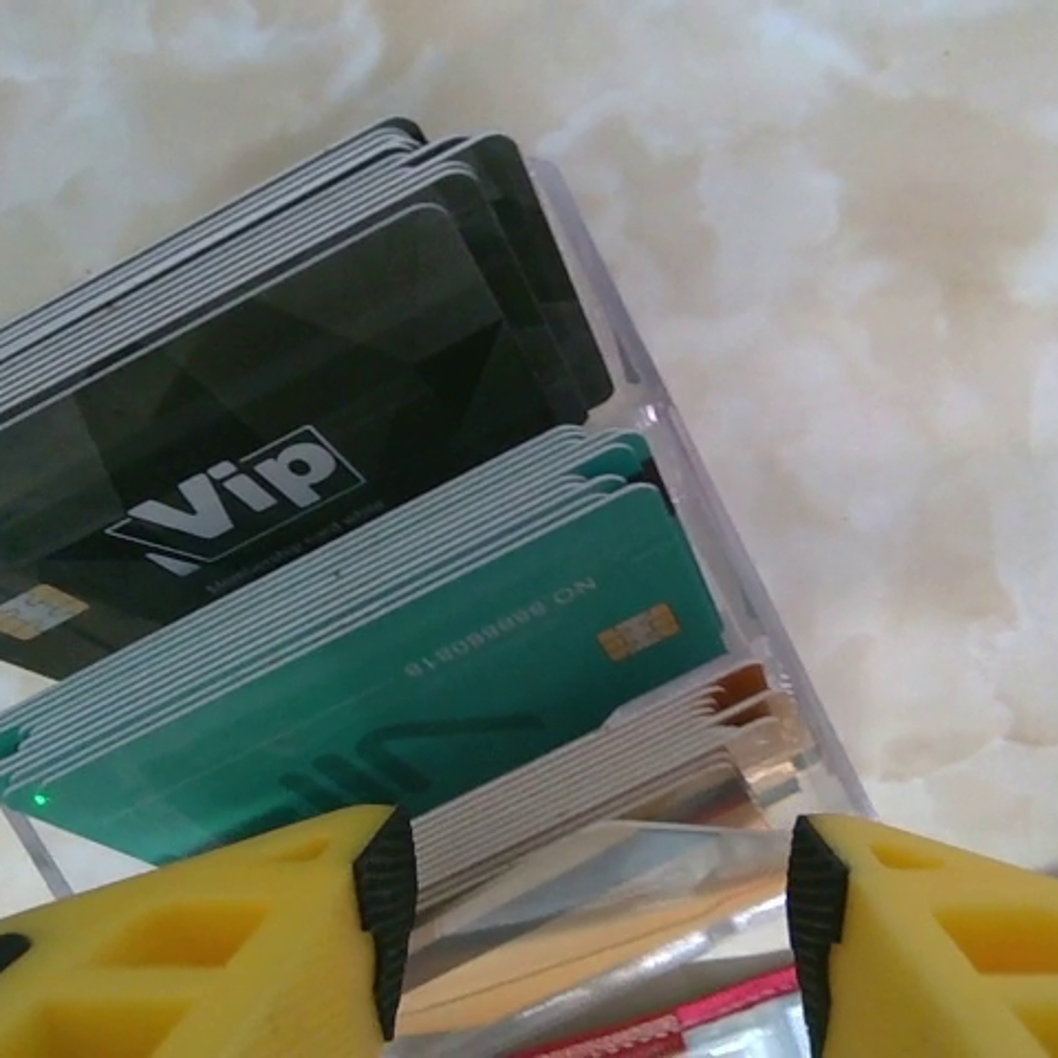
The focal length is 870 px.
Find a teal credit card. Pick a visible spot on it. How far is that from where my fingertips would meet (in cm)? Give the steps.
Where the fingertips would meet: pixel (603, 852), depth ≈ 9.4 cm
Teal credit card: pixel (446, 677), depth ≈ 10.6 cm
Ahead = object depth − fingertip depth = 10.6 − 9.4 = 1.2 cm
Right of the fingertips ≈ -1.9 cm
Down from the fingertips ≈ -1.7 cm
Distance = √(ahead² + right² + down²) = √(1.2² + (-1.9)² + (-1.7)²) = 2.8 cm
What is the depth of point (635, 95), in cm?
17.0
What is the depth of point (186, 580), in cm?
11.5
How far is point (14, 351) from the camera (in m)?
0.093
